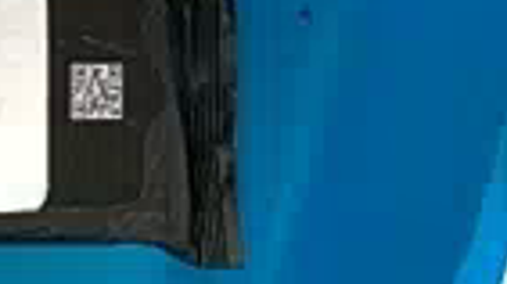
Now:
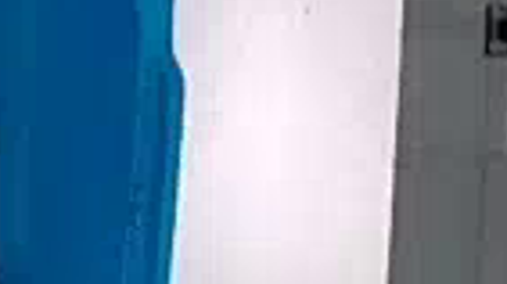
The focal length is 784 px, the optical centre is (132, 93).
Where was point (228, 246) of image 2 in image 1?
out of view
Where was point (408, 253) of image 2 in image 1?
out of view
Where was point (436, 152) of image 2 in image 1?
out of view
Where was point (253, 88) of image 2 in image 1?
out of view
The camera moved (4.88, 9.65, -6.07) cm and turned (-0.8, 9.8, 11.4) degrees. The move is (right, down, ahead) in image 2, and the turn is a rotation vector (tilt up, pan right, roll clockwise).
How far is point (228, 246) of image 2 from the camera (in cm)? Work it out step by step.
In image 1: out of view, so can't triangulate
Estimated depth ~ 36.9 cm
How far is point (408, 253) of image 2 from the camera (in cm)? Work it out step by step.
In image 1: out of view, so can't triangulate
Estimated depth ~ 151.0 cm
